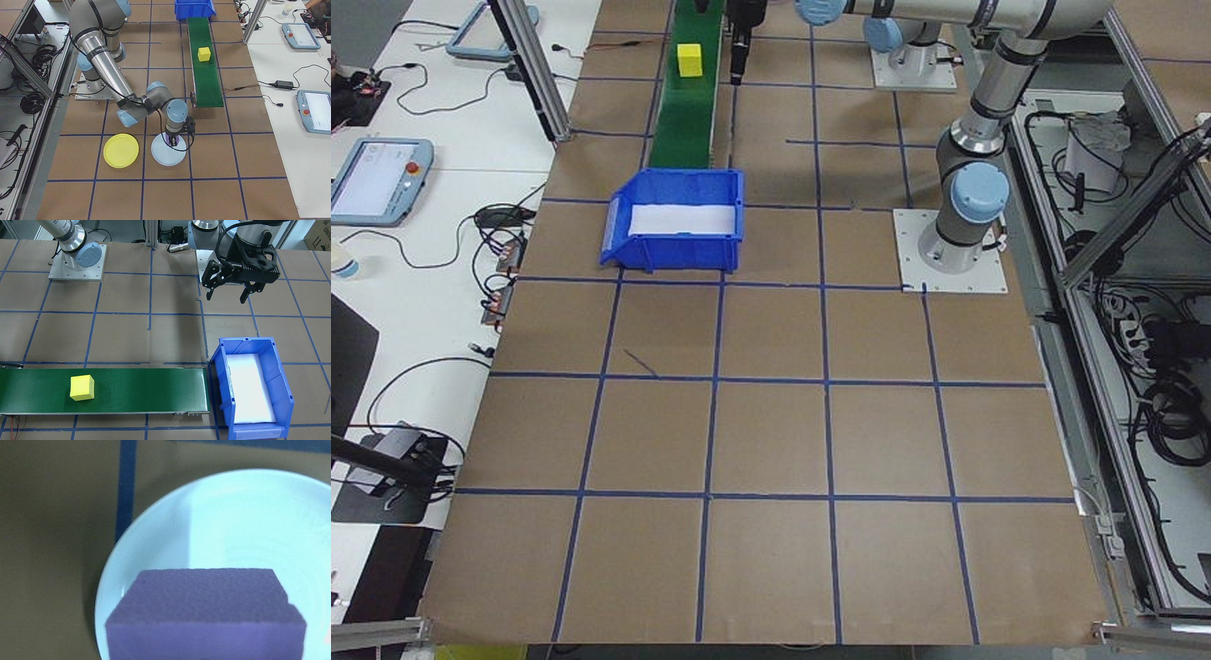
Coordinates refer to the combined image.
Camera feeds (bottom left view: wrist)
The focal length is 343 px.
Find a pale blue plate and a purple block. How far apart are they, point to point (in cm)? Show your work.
Pale blue plate: pixel (323, 556), depth ~ 21.6 cm
Purple block: pixel (206, 642), depth ~ 11.3 cm
Difference across the image ~ 8.5 cm
Depth difference = 21.6 - 11.3 = 10.3 cm
Total distance = sqrt(difference across the image**2 + depth difference**2) = sqrt(8.5**2 + 10.3**2) = 13.4 cm
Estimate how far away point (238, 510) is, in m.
0.212
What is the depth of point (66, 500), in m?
0.215
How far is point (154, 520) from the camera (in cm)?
20.9
